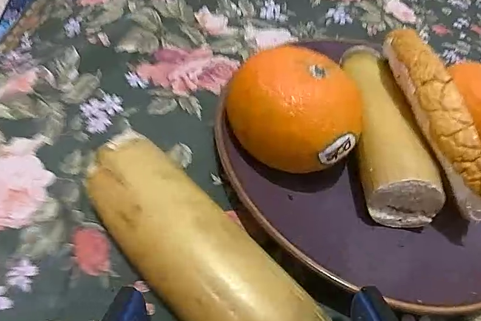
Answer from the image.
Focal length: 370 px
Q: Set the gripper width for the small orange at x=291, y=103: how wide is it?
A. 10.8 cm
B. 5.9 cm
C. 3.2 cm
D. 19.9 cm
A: B
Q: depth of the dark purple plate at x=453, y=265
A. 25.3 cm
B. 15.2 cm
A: B
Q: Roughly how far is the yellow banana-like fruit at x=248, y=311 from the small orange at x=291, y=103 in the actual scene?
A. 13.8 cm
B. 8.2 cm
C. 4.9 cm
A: B
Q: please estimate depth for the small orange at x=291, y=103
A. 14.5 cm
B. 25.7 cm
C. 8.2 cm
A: A
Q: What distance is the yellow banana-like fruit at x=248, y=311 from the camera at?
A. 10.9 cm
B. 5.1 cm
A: A
